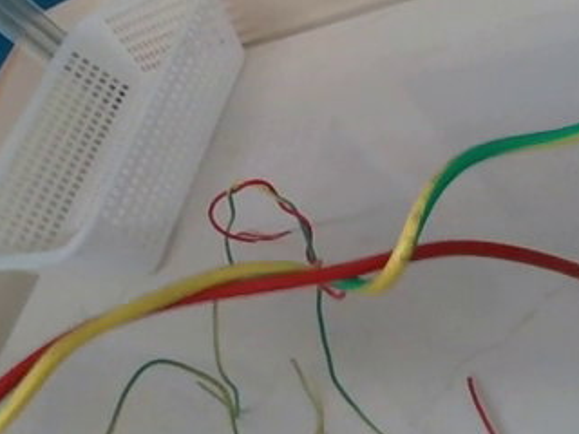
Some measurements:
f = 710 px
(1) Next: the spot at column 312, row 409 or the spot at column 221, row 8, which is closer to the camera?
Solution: spot at column 312, row 409
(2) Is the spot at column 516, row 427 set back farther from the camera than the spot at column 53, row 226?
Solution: no
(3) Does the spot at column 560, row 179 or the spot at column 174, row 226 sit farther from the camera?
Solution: spot at column 174, row 226
